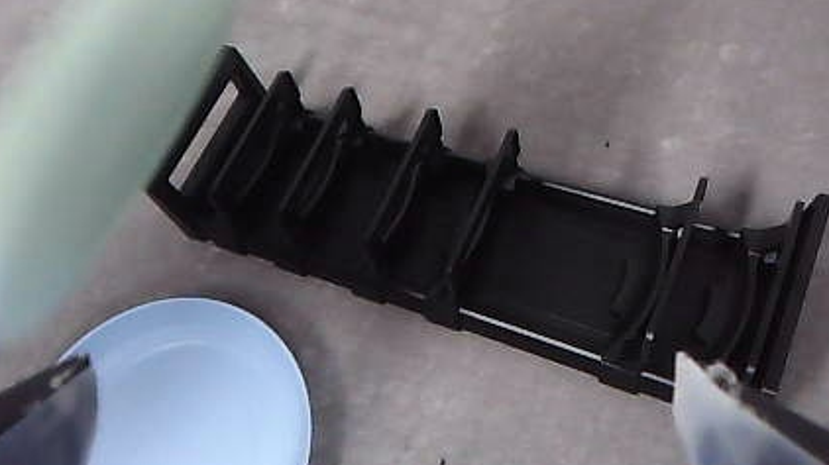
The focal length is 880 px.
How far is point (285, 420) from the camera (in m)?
0.55
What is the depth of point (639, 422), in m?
0.51
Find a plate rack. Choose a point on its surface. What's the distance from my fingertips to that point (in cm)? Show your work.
Where the fingertips would meet: at (403, 379), depth: about 13.4 cm
Plate rack: at (497, 230), depth: about 57.9 cm
Forward = object depth - fingertip depth = 57.9 - 13.4 = 44.5 cm
Right of the fingertips: about 6.1 cm
Down from the fingertips: about -1.2 cm
Total distance = sqrt(forward^2 + right^2 + down^2) = sqrt(44.5^2 + 6.1^2 + (-1.2)^2) = 44.9 cm
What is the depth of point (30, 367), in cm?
61.6
